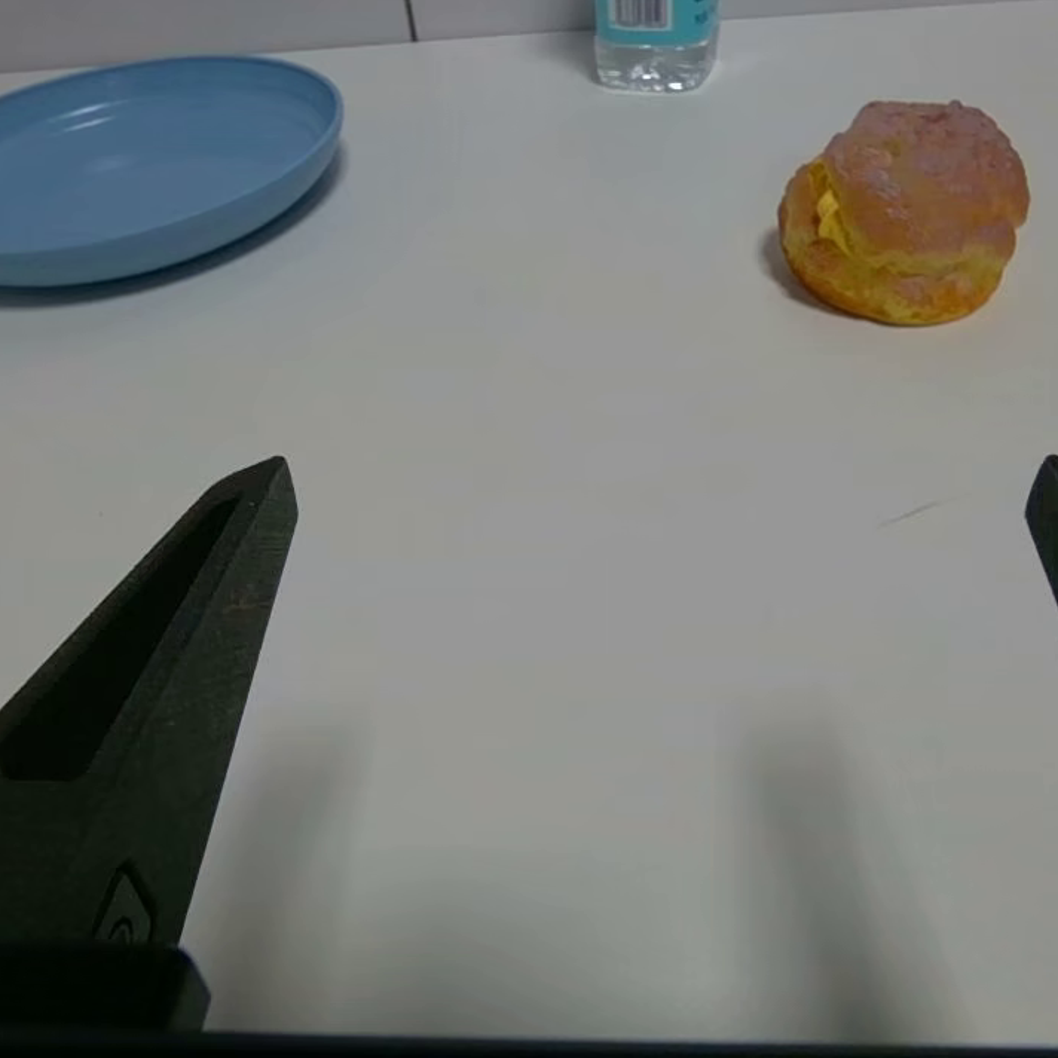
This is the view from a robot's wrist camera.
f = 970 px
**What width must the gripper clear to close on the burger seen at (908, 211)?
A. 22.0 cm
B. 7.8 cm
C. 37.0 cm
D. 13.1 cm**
B.

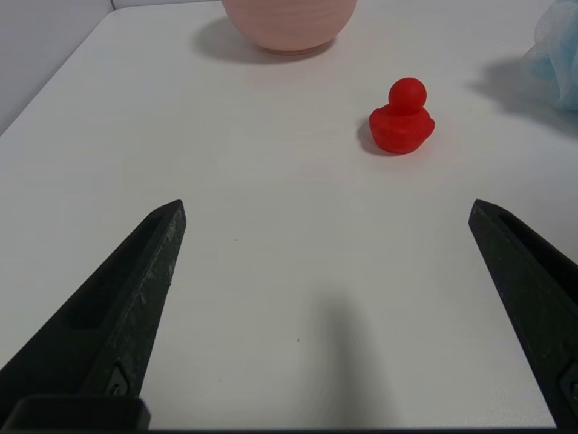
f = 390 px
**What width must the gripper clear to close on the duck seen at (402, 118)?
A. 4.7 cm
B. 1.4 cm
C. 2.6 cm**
A.

